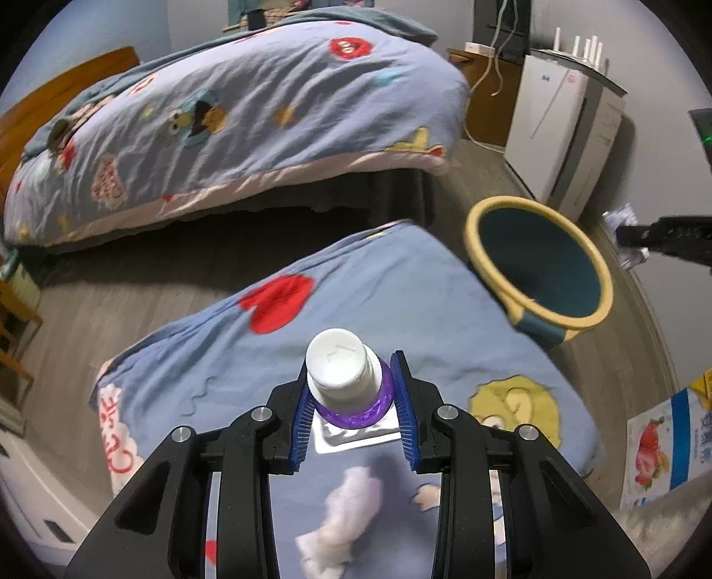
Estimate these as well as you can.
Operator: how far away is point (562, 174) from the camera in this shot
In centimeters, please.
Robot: About 66.5 cm.
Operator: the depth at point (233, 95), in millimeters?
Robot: About 371 mm.
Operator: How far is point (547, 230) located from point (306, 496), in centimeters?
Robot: About 53.6 cm.
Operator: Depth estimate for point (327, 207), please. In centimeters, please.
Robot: About 53.5 cm.
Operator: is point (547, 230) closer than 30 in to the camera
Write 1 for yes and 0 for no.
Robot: 1
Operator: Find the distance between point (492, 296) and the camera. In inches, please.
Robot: About 12.2 in.
